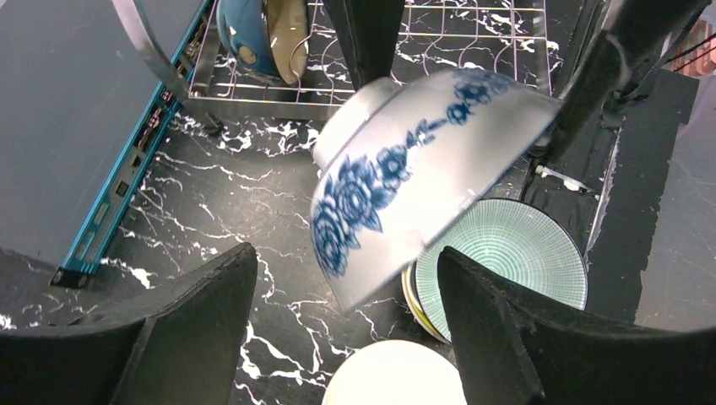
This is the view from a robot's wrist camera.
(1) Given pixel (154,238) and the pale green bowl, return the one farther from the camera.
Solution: Of pixel (154,238) and the pale green bowl, the more distant from the viewpoint is pixel (154,238).
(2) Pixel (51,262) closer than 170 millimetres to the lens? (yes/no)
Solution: No.
